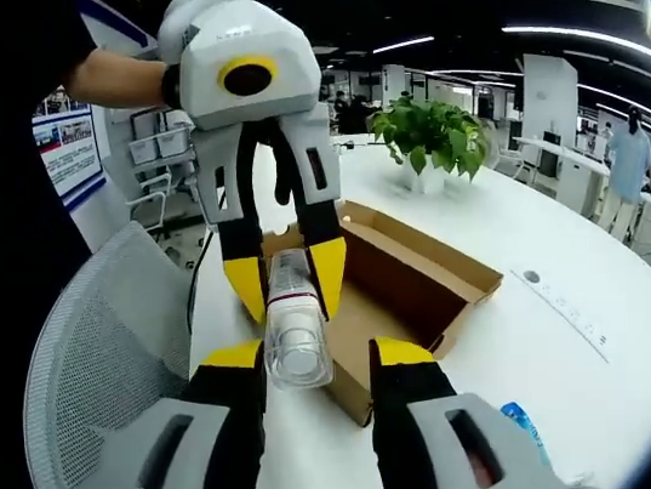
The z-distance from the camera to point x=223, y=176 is 13.7 cm.
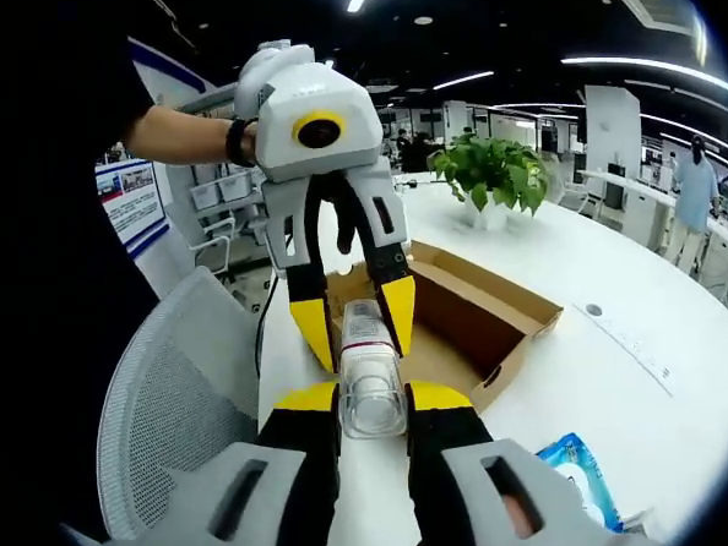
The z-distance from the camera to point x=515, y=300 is 39.4 cm.
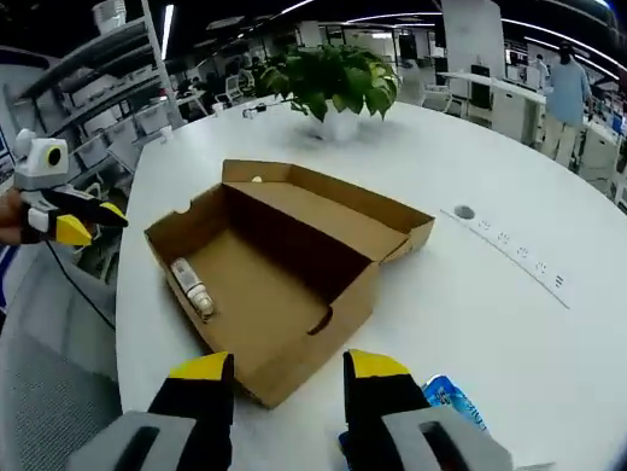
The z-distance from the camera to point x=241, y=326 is 28.1 cm.
